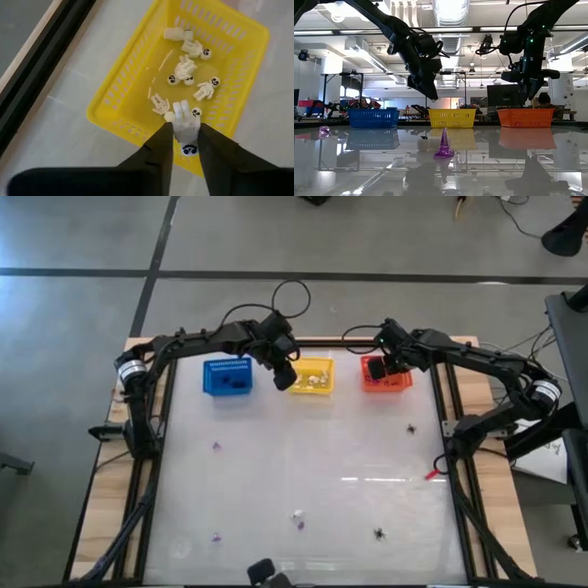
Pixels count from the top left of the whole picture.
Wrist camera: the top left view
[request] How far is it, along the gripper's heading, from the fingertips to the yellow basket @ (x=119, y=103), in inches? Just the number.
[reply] 2.7
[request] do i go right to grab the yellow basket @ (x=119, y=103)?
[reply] No
